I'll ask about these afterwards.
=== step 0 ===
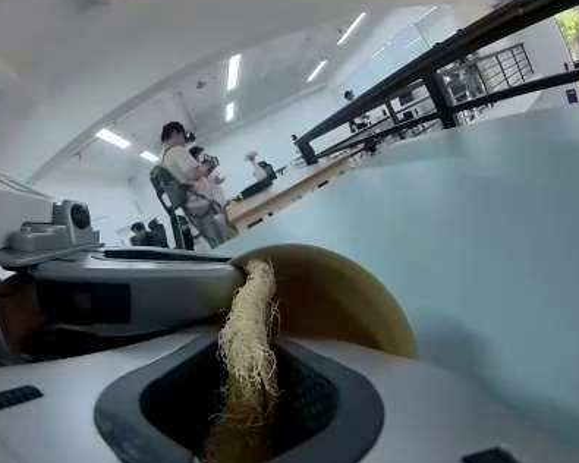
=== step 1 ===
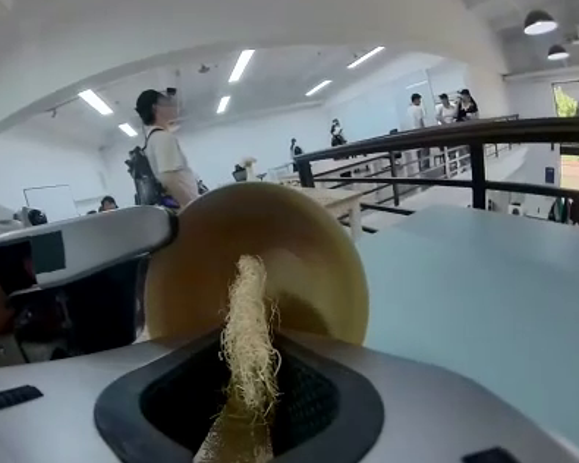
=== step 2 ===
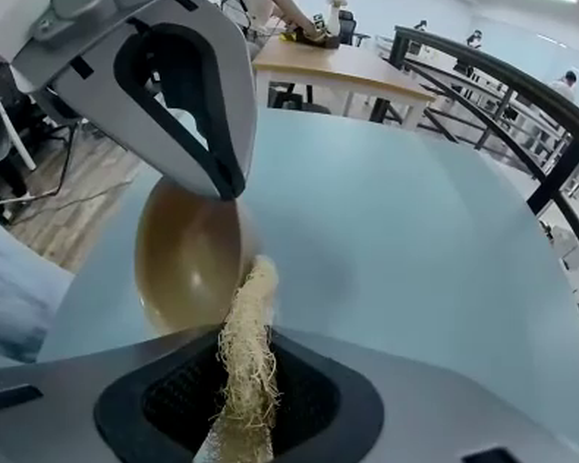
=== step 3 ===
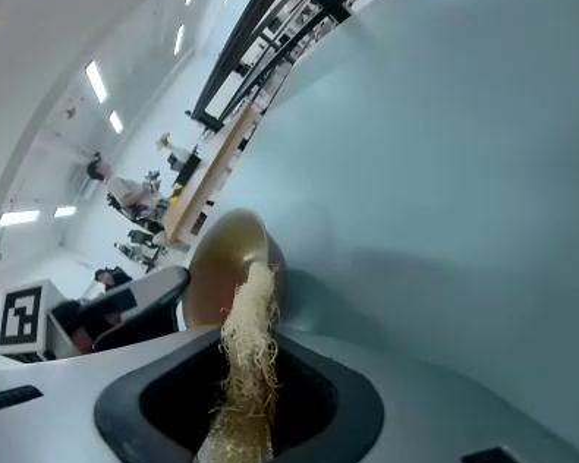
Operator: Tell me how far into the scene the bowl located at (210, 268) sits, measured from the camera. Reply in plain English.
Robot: The bowl located at (210, 268) has a depth from the camera of 0.217 m.
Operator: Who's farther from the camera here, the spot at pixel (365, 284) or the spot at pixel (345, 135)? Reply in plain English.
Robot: Between the spot at pixel (365, 284) and the spot at pixel (345, 135), the one lying at greater depth is the spot at pixel (345, 135).
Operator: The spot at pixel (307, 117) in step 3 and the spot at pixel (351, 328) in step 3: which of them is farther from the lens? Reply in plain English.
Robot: As for the spot at pixel (307, 117) in step 3 and the spot at pixel (351, 328) in step 3, the farther away is the spot at pixel (307, 117) in step 3.
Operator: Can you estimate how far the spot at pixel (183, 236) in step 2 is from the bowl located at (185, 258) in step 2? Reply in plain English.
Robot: Taking depth into account, the bowl located at (185, 258) in step 2 and the spot at pixel (183, 236) in step 2 are 0.016 m apart.
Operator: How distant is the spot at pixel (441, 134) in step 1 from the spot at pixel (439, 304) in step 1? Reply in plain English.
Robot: A string stretched from the spot at pixel (439, 304) in step 1 to the spot at pixel (441, 134) in step 1 would measure 0.749 m.
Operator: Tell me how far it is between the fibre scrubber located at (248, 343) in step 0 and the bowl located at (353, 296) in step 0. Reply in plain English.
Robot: In the real scene, the fibre scrubber located at (248, 343) in step 0 and the bowl located at (353, 296) in step 0 are separated by 0.067 m, point to point.
